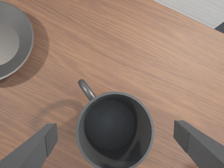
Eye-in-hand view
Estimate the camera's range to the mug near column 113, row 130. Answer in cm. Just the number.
26.6
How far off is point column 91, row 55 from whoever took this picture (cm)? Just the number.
29.0
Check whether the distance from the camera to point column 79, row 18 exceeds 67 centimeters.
No
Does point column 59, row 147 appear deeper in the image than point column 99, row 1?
No
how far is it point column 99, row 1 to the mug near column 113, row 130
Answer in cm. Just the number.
24.6
